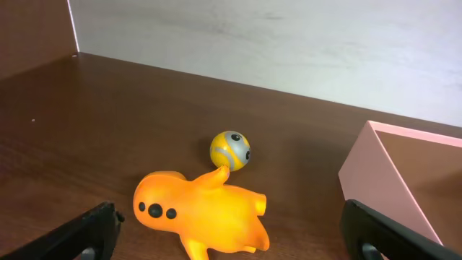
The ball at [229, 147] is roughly 5.4 cm across.
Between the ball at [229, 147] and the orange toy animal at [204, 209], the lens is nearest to the orange toy animal.
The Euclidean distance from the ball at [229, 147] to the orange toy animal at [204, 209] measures 10.7 cm.
